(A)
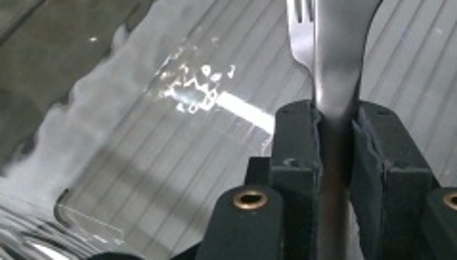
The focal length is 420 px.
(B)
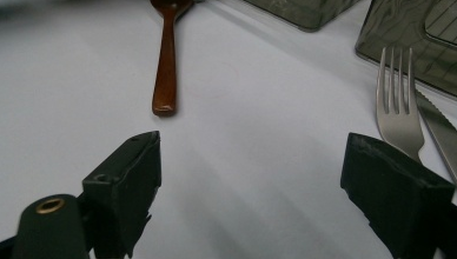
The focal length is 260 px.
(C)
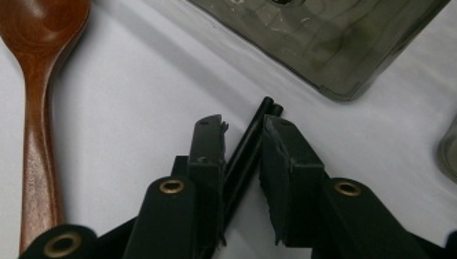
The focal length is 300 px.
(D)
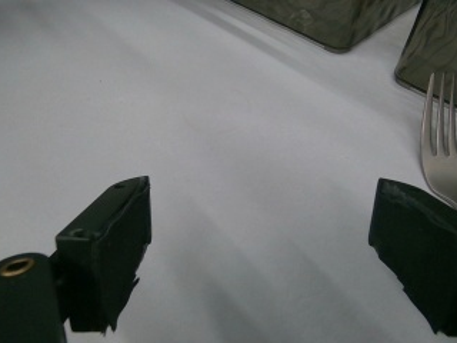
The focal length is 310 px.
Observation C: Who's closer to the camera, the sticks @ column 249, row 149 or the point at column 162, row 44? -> The sticks @ column 249, row 149.
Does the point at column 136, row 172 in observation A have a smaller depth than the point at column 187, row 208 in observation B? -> Nope.
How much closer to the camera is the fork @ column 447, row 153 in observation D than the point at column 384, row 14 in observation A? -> 5 centimeters.
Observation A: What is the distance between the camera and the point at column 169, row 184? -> Approximately 19 centimeters.
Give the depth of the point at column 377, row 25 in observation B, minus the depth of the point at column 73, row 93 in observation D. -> -3 centimeters.
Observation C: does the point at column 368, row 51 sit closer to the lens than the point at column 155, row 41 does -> Yep.
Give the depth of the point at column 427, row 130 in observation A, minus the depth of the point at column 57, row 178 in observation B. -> 3 centimeters.
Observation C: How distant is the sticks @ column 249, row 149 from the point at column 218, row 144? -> Approximately 2 centimeters.
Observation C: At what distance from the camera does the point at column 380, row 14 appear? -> Approximately 8 centimeters.
